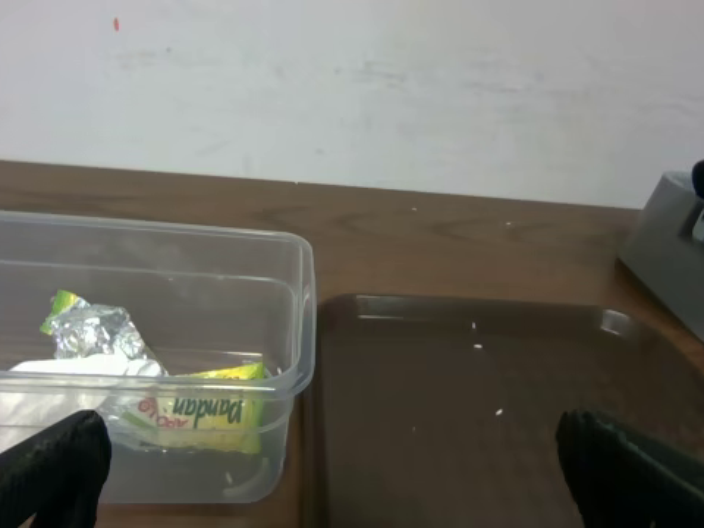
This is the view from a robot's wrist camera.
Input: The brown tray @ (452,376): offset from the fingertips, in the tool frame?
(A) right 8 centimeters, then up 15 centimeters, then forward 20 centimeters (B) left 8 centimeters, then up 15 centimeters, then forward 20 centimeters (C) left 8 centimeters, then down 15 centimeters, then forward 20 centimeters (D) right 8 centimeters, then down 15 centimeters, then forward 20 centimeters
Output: D
